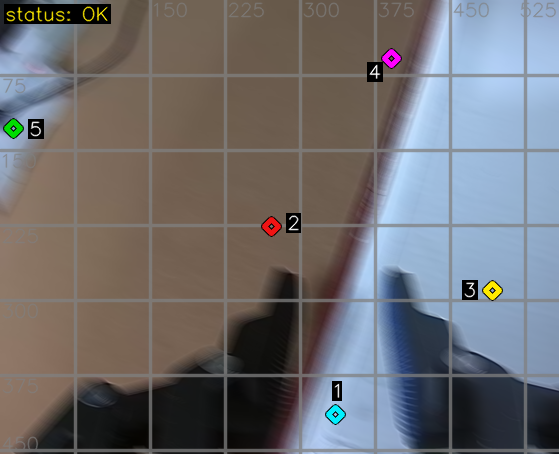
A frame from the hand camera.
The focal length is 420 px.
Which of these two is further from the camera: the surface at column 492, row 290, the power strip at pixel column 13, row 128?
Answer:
The power strip at pixel column 13, row 128.
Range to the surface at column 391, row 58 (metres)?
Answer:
Around 0.214m.
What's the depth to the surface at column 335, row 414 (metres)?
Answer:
Around 0.150m.
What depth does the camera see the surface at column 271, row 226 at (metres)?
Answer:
Around 0.197m.
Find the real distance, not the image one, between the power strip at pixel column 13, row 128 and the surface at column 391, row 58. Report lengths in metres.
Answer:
Around 0.256m.
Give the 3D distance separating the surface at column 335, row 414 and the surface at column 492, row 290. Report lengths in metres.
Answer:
Around 0.083m.
